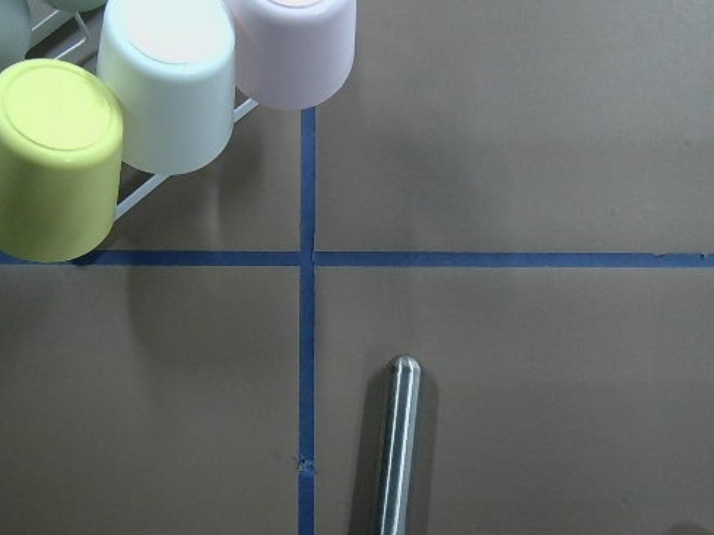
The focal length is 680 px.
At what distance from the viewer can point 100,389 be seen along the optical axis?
0.427 m

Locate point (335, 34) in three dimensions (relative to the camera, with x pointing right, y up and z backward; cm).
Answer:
(-1.1, 11.2, -33.4)

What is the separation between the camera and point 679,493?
43.9cm

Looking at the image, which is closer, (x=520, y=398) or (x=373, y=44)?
(x=520, y=398)

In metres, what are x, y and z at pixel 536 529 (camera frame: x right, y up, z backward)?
(0.115, -0.168, -0.430)

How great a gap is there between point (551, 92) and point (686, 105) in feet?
0.309

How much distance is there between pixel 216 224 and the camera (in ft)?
1.466

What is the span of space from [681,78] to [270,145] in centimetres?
28.5

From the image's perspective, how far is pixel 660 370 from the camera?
0.449m

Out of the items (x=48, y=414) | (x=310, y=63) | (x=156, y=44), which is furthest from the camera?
(x=48, y=414)

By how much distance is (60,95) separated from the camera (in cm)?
30.0

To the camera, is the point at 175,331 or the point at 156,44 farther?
the point at 175,331

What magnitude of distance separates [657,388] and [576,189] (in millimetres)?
142

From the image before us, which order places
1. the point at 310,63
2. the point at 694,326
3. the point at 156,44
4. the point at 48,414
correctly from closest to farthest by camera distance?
the point at 156,44 < the point at 310,63 < the point at 48,414 < the point at 694,326

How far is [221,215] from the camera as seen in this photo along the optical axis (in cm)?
44.8

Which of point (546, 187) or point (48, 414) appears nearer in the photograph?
point (48, 414)

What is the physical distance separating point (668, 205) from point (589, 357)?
0.384 ft

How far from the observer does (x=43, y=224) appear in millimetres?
323

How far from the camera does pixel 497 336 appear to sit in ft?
1.465

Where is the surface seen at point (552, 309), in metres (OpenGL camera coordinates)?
(0.129, -0.028, -0.451)

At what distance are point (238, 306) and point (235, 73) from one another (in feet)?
0.496

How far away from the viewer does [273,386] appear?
43.4 cm

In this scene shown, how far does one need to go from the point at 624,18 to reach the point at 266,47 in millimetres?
281
